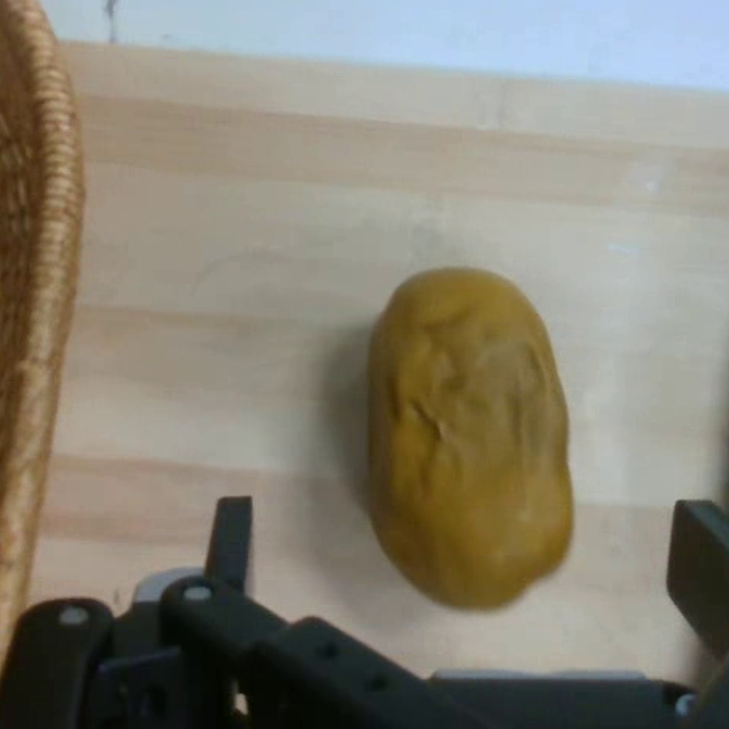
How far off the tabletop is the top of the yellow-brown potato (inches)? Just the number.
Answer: 2.2
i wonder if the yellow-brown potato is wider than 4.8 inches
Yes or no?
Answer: no
